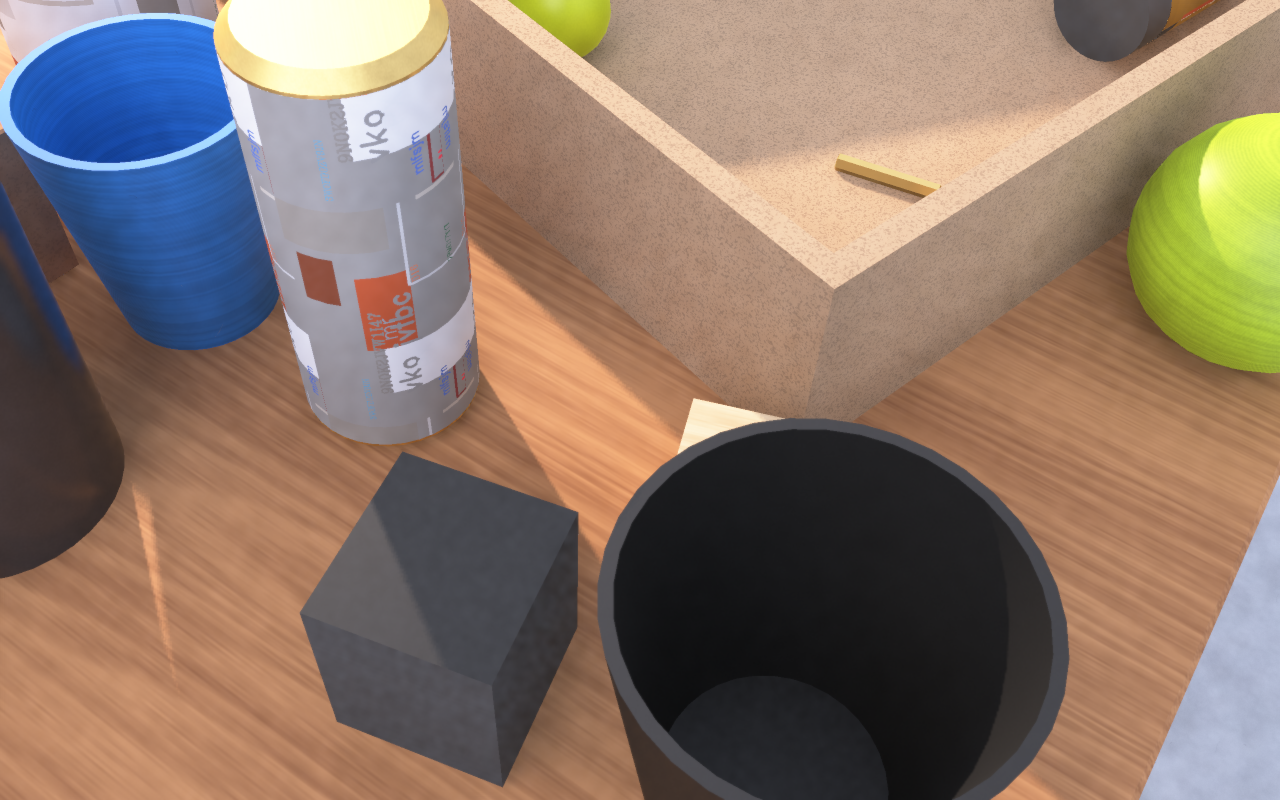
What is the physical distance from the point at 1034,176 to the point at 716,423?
117mm

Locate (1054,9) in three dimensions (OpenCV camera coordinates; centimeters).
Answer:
(17.1, -16.1, 50.6)

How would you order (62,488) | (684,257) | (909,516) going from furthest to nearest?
(684,257) → (62,488) → (909,516)

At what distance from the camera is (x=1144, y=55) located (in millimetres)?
508

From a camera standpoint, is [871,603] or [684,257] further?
[684,257]

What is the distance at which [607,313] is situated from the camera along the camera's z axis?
1.334 feet

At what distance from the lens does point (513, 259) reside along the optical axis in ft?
1.38

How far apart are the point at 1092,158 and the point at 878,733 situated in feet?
0.62

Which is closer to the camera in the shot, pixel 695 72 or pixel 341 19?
pixel 341 19

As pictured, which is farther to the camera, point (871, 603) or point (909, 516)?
point (871, 603)

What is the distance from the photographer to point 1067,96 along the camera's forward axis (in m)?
0.49

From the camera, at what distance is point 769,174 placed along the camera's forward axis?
0.45 metres

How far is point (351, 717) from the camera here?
30.6 centimetres

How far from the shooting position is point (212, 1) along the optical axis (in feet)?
1.51

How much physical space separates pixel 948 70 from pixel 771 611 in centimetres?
28.2

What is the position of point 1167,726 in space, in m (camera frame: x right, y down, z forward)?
(0.139, 0.086, 0.323)

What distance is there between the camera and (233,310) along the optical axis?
14.99 inches

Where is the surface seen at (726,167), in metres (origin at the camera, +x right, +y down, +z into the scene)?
(0.032, -0.086, 0.451)

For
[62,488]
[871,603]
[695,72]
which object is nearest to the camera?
[871,603]

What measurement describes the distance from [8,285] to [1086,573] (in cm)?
29.2

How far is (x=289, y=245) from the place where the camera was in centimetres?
30.6

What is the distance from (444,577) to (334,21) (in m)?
0.13

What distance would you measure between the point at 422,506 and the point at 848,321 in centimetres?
12.5
